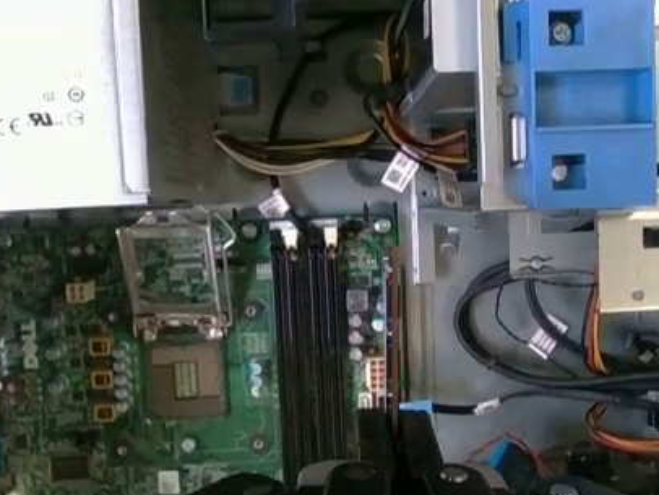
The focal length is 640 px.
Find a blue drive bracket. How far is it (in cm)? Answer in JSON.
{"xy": [580, 26], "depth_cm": 19.4}
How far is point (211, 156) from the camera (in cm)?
31.8
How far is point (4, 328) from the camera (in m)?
0.347
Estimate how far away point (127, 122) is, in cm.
20.1
